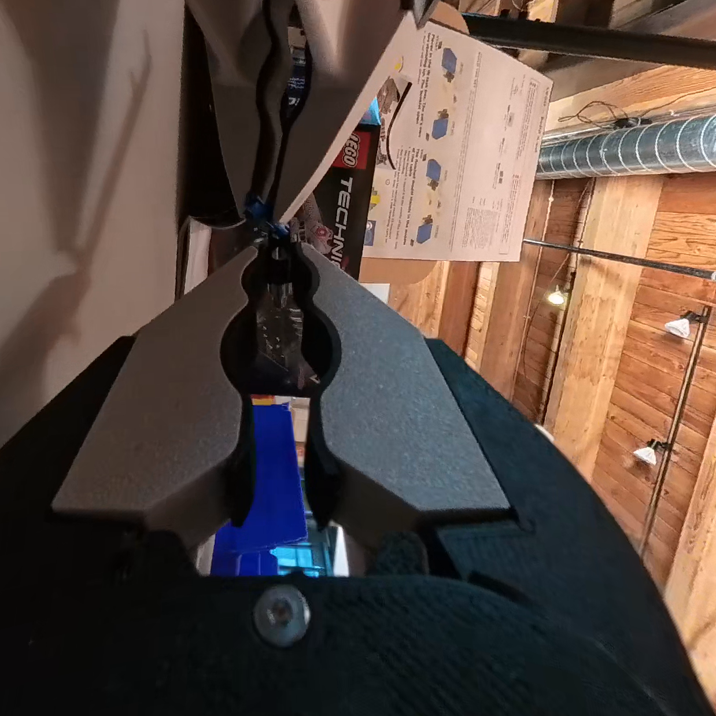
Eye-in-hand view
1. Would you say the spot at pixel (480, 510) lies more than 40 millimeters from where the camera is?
Yep.
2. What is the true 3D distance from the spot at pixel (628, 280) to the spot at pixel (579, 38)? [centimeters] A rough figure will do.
315 centimeters.
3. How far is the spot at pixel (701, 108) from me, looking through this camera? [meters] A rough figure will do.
2.52 meters.
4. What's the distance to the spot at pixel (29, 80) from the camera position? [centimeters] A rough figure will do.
8 centimeters.
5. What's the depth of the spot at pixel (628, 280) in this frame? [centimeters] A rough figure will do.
368 centimeters.
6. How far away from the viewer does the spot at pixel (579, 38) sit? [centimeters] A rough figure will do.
89 centimeters.
